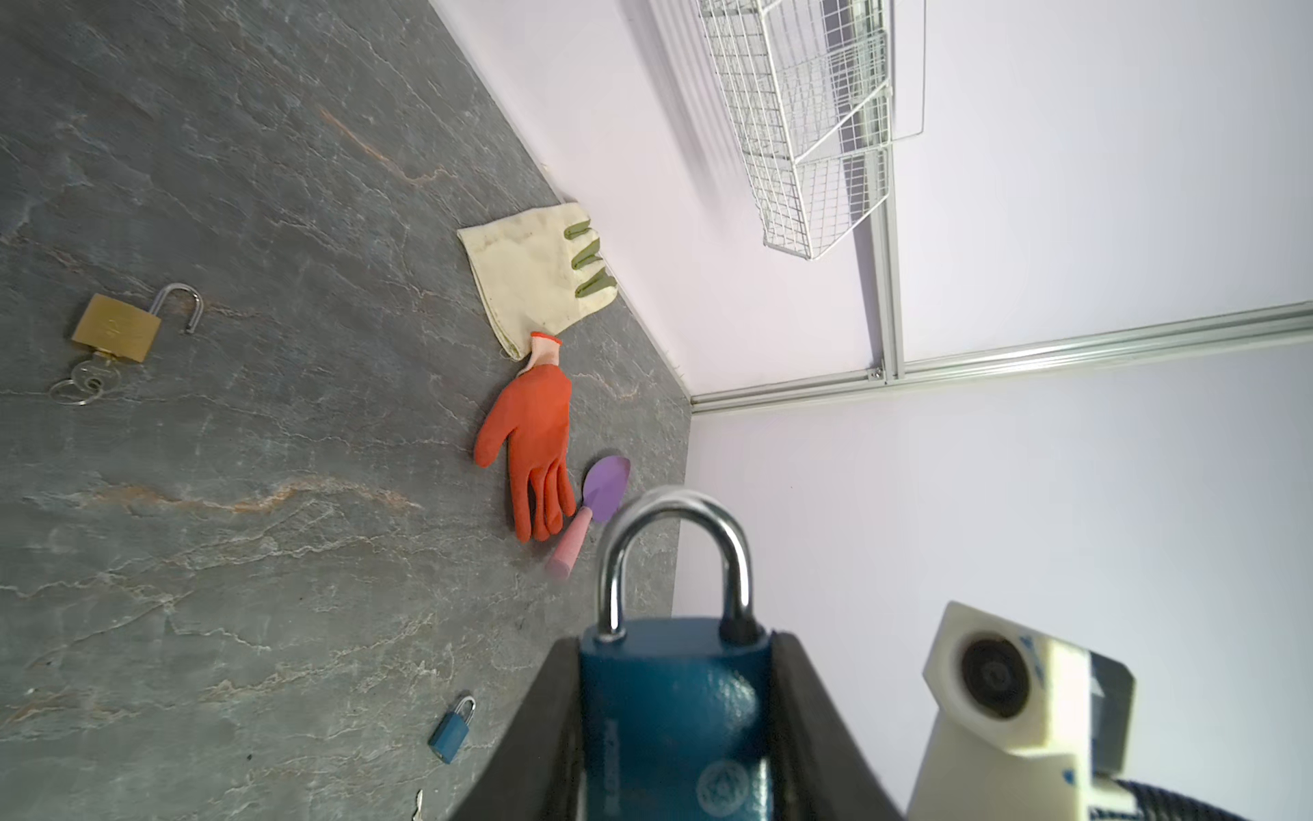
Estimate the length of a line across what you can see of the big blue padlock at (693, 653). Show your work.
Real size ≈ 3.4 cm
Edges: (580, 655), (769, 653)
Size in pixels = √((769 − 580)² + (655 − 653)²) = 189 px
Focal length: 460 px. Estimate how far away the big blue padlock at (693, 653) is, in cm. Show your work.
Depth = focal length × real size / size in pixels = 460 × 3.4 / 189 = 8.3 cm
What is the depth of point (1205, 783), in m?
0.505
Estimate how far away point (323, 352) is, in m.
0.321
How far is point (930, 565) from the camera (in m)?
0.703
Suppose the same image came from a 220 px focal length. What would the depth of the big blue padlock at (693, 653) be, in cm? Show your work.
Depth = focal length × real size / size in pixels = 220 × 3.4 / 189 = 4.0 cm
